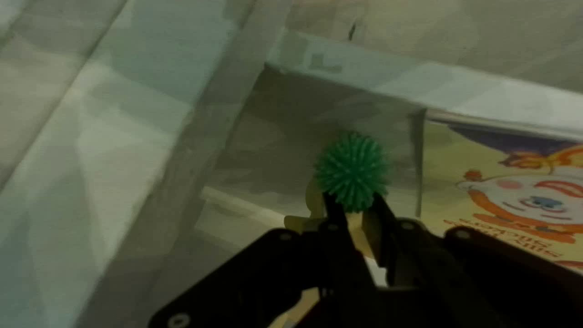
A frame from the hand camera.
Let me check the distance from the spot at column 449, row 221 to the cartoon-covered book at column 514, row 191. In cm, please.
7.0 centimeters.
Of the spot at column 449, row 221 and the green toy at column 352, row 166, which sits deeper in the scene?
The spot at column 449, row 221.
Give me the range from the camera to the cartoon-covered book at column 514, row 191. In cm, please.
15.5 centimeters.
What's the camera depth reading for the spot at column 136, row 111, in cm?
9.9 centimeters.
